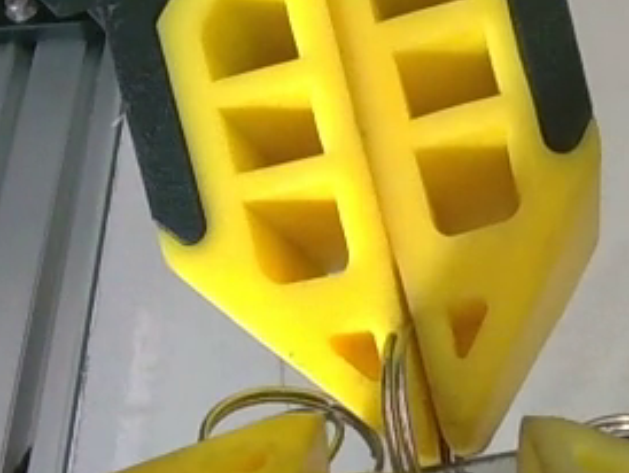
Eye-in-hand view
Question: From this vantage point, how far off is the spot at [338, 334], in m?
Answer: 0.102 metres.

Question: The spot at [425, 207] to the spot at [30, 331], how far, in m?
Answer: 0.256 metres.

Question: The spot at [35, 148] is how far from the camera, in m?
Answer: 0.366 metres.

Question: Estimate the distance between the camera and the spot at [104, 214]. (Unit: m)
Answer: 0.347 metres.

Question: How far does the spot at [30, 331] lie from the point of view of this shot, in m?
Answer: 0.327 metres.

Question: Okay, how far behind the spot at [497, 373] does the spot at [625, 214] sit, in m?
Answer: 0.216 metres.

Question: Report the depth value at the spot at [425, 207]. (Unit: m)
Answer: 0.098 metres.

